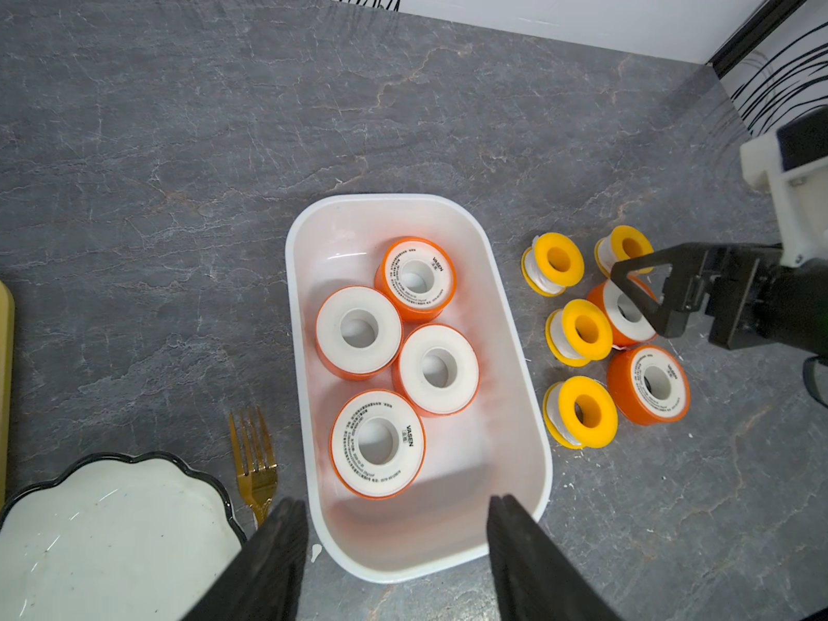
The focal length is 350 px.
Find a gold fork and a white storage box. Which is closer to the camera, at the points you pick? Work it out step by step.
Gold fork: at (254, 461), depth: about 25.3 cm
White storage box: at (297, 334), depth: about 22.7 cm
Comparison: 22.7 < 25.3
Closer to the camera: white storage box
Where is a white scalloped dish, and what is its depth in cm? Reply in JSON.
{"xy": [91, 538], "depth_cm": 21.3}
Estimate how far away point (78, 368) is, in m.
0.249
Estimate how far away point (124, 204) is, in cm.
29.6
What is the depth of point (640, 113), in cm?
52.2
